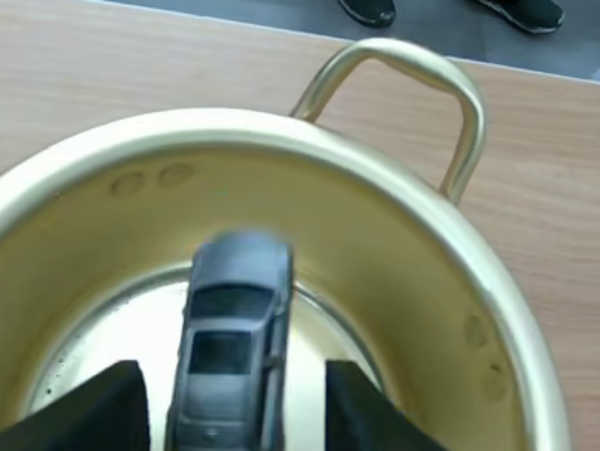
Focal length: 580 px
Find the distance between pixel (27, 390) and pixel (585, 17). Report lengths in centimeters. Just about 167.3 centimeters.
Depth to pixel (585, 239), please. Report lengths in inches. It's roughly 10.4 inches from the lens.
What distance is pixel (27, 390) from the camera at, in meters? Looks like 0.173 meters.
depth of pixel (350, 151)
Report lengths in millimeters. Roughly 164 millimeters.
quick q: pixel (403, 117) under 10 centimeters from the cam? No.
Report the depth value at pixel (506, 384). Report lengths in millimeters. It's about 148 millimeters away.
